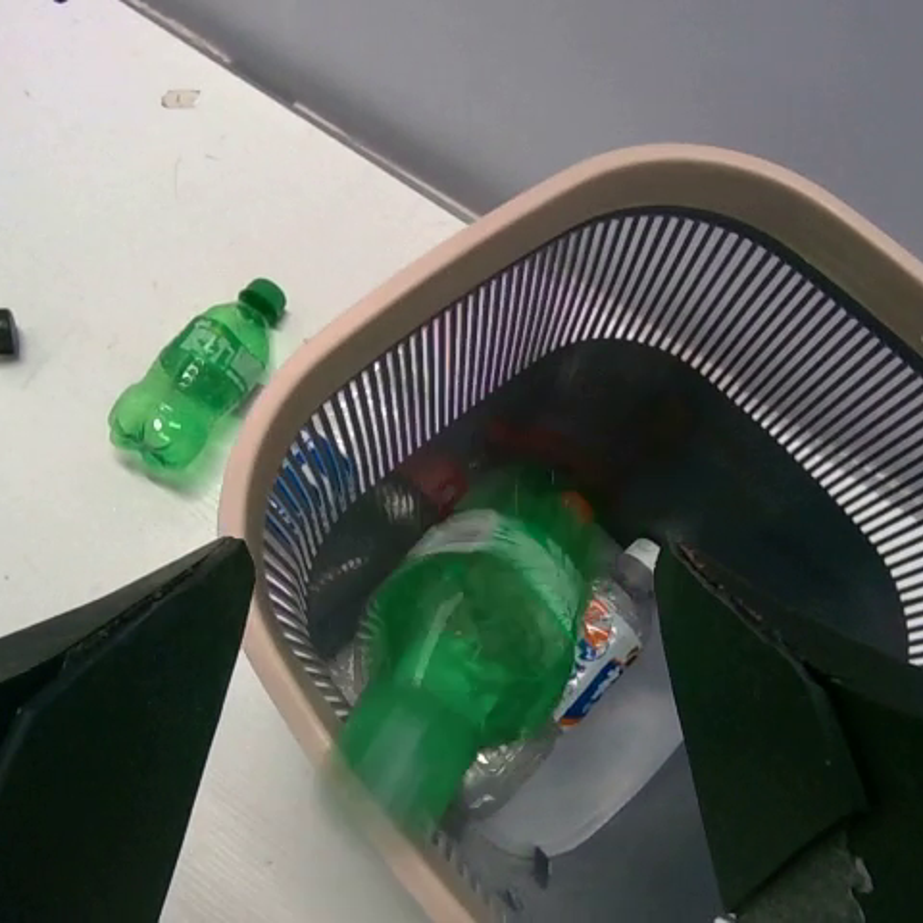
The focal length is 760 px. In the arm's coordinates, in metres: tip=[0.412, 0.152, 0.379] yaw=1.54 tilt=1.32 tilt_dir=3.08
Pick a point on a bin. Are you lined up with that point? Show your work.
Bin: at (893, 470)
Going straight down, the gripper lands at: (406, 733)
Gap right in the picture ~ 0.189 m
Gap up in the picture ~ 0.085 m
Picture right, in the arm's axes = (cos(yaw), sin(yaw)) = (cos(1.54), sin(1.54)) = (0.031, 1.000)
Picture up, in the arm's axes = (-sin(yaw), cos(yaw)) = (-1.000, 0.031)
Move = gap right * picture right + gap up * picture up = 0.189 * (0.031, 1.000) + 0.085 * (-1.000, 0.031) = (-0.079, 0.192) m
New position = tip + move = (0.412, 0.152) + (-0.079, 0.192) = (0.333, 0.344) m
Length of the move = sqrt((-0.079)**2 + 0.192**2) = 0.208 m
Lined up (within 0.02 m)? 0.208 >= 0.02, so no
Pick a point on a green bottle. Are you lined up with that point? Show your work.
Green bottle: at (208, 370)
Going straight down, the gripper lands at: (406, 733)
Gap right in the picture ~ -0.143 m
Gap up in the picture ~ 0.219 m
Picture right, in the arm's axes = (cos(yaw), sin(yaw)) = (cos(1.54), sin(1.54)) = (0.031, 1.000)
Picture up, in the arm's axes = (-sin(yaw), cos(yaw)) = (-1.000, 0.031)
Move = gap right * picture right + gap up * picture up = -0.143 * (0.031, 1.000) + 0.219 * (-1.000, 0.031) = (-0.223, -0.136) m
New position = tip + move = (0.412, 0.152) + (-0.223, -0.136) = (0.189, 0.016) m
Length of the move = sqrt((-0.223)**2 + (-0.136)**2) = 0.261 m
Lined up (within 0.02 m)? 0.261 >= 0.02, so no
